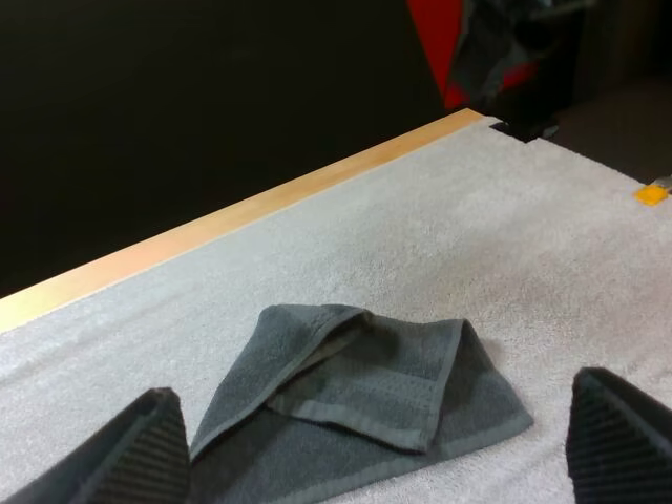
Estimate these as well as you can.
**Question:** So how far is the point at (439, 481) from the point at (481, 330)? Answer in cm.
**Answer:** roughly 12.6 centimetres

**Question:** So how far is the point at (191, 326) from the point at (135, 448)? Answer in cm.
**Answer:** roughly 42.3 centimetres

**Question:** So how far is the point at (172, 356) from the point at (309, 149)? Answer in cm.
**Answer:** roughly 40.1 centimetres

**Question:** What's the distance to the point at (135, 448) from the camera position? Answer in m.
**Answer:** roughly 0.081 metres

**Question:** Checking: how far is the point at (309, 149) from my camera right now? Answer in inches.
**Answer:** roughly 31.4 inches

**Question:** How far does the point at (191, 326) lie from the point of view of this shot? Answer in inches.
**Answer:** roughly 19.4 inches

